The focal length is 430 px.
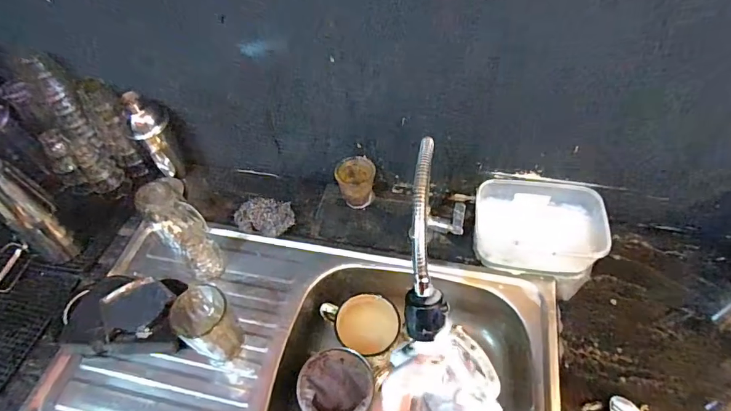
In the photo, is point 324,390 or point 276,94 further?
point 276,94

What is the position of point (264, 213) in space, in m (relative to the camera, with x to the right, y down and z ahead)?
(-0.182, 0.015, 0.786)

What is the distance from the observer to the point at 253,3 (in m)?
0.71

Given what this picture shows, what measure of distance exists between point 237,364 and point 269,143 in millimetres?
414

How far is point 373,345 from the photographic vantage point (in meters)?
0.70

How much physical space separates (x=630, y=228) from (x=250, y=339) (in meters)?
0.66

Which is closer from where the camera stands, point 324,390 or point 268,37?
point 324,390

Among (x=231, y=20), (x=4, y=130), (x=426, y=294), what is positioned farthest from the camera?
(x=4, y=130)

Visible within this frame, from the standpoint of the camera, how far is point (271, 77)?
0.79 metres

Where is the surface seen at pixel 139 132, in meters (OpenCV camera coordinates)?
(-0.414, -0.134, 0.796)

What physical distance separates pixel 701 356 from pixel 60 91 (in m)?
1.14

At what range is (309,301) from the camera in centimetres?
76.5

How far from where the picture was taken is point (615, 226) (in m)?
0.75

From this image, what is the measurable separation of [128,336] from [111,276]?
14.0 centimetres

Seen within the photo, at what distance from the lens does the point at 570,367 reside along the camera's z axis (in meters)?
0.63

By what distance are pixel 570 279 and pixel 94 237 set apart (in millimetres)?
867

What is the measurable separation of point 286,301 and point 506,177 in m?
0.43

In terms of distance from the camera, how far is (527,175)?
0.75m

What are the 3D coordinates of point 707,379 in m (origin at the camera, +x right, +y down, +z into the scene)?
(0.486, 0.247, 0.618)

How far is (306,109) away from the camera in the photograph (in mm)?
803

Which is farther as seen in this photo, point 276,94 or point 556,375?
point 276,94

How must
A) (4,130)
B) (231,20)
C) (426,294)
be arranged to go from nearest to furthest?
(426,294), (231,20), (4,130)

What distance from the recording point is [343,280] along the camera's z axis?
2.640 feet
